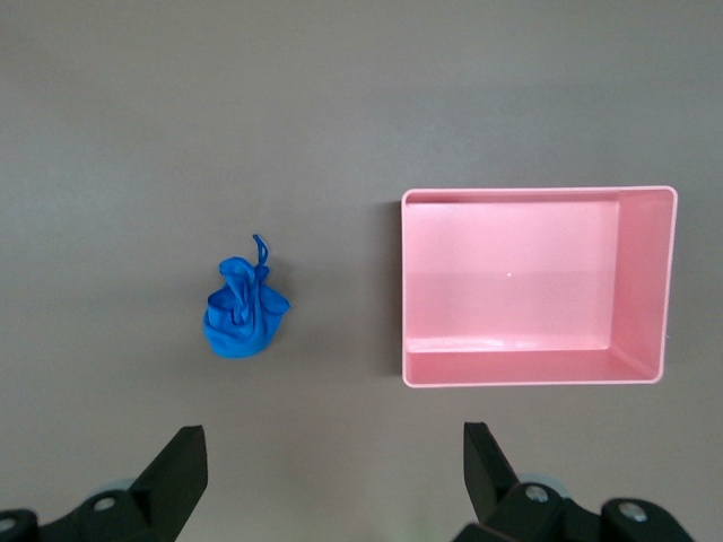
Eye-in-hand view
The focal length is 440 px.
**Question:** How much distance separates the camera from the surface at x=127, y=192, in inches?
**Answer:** Roughly 23.4 inches.

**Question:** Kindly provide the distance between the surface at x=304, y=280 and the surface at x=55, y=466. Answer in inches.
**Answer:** Estimated: 18.9 inches.

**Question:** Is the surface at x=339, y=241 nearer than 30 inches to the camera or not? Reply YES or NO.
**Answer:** YES

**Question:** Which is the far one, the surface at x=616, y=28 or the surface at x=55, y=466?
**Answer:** Looks like the surface at x=55, y=466.

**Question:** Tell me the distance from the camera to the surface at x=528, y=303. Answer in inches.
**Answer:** Around 24.2 inches.

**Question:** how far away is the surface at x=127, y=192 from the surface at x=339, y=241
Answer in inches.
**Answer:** Roughly 11.7 inches in a straight line.

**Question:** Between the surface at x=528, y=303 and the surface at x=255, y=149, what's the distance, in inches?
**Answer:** Roughly 16.9 inches.

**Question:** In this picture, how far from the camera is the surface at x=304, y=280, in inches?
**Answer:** The depth is 24.1 inches.

